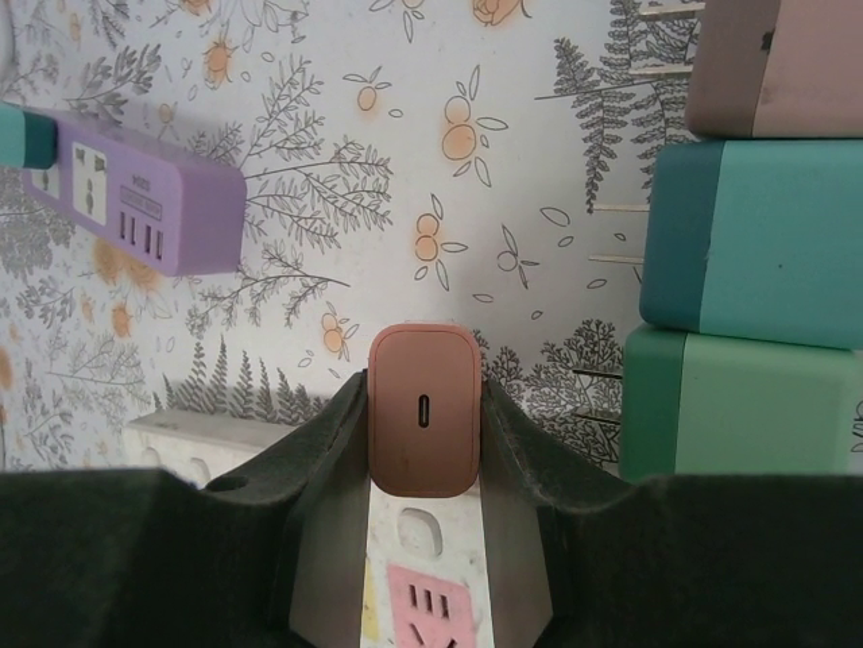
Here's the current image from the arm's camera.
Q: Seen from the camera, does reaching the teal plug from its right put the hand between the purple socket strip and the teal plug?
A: yes
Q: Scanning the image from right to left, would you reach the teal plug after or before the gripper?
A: after
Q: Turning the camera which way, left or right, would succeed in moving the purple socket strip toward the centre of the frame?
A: left
